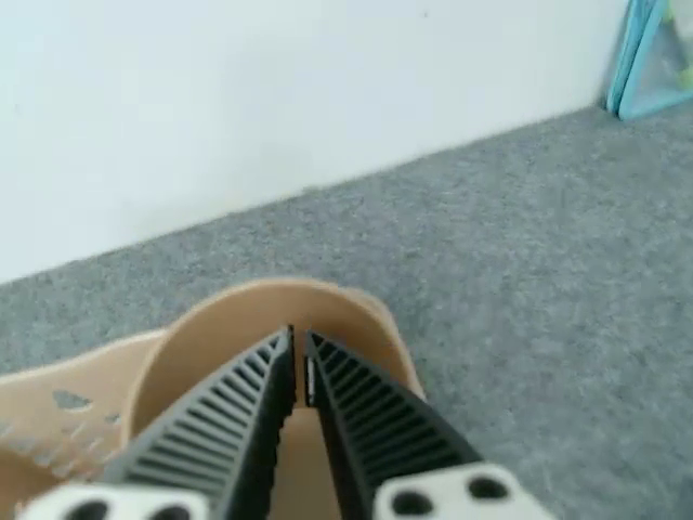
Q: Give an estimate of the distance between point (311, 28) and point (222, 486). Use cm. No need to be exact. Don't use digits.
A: thirty-seven centimetres
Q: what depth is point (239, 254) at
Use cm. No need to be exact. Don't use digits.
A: forty-one centimetres
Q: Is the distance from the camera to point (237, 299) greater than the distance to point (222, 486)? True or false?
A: true
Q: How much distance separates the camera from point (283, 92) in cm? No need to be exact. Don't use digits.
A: forty centimetres
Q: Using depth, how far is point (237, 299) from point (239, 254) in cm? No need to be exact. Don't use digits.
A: twenty-six centimetres
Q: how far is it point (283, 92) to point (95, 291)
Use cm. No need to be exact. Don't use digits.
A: twenty-two centimetres
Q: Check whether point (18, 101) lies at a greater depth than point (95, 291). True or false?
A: false
